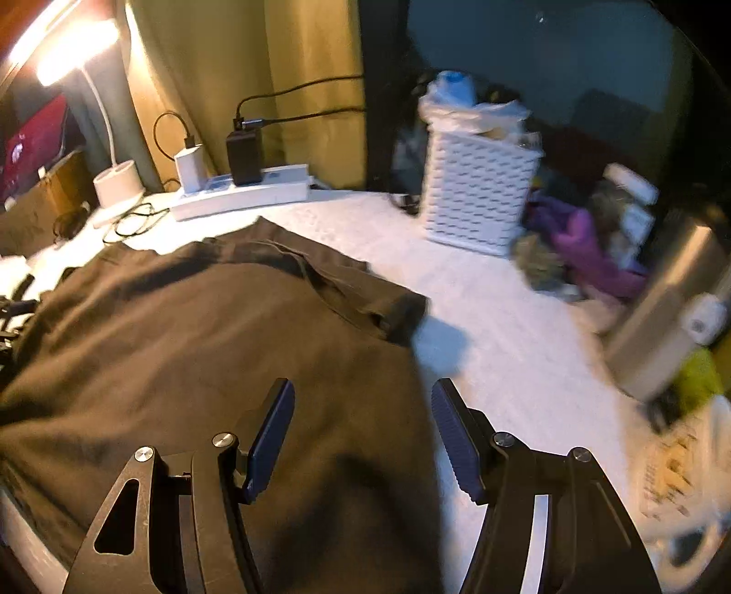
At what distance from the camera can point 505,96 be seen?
0.41 meters

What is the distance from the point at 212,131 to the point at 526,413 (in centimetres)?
45.4

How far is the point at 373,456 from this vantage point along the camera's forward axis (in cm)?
13.1

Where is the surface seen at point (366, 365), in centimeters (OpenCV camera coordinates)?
(0.2, 3.2, 16.5)

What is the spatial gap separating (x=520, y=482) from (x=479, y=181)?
23.0cm

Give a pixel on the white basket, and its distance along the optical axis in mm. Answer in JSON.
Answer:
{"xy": [480, 197], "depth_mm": 224}

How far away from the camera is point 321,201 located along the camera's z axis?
1.065 feet

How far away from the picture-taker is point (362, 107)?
0.24 m

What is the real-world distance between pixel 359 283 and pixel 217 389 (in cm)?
11.4

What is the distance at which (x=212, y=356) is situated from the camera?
0.527 feet

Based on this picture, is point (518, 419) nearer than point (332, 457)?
No

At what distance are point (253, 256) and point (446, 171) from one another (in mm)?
187

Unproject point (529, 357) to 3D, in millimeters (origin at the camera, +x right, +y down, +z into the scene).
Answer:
(125, 35, 182)

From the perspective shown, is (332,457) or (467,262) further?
(467,262)

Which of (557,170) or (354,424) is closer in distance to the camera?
(354,424)

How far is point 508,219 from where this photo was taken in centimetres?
22.9

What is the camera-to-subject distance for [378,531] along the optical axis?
10.4cm

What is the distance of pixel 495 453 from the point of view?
0.07 meters

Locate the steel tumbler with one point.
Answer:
[663, 320]
